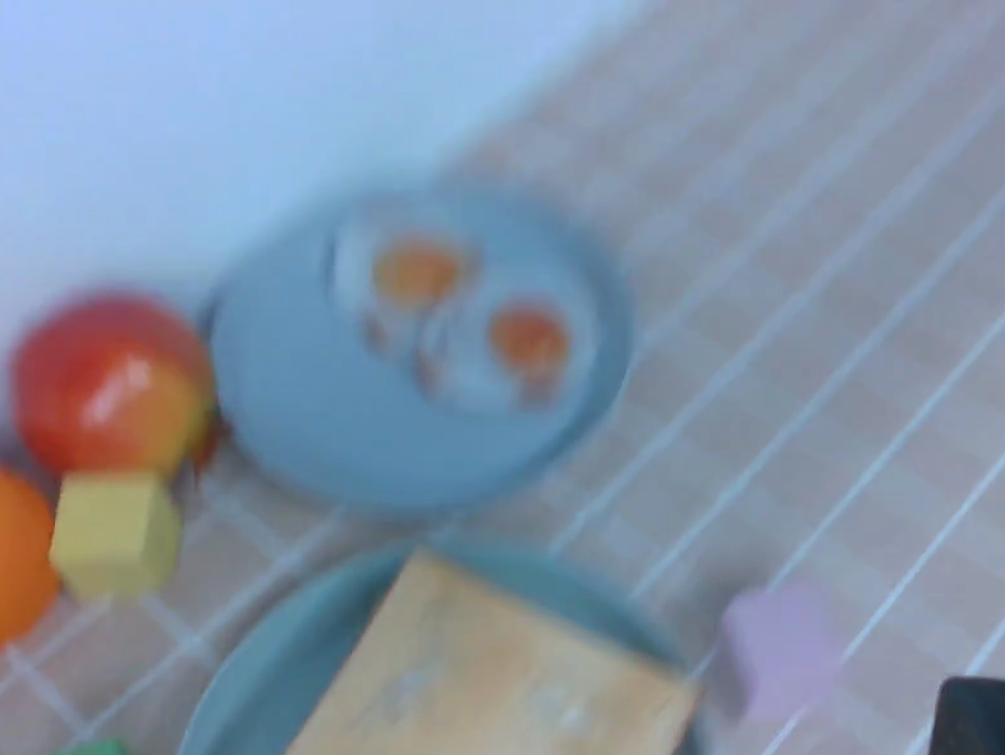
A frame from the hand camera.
- For the yellow cube, is its width over 0.1 m? Yes or no?
= no
- Compute the depth of the yellow cube in camera coordinates. Give it in m. Digits only.
= 0.436
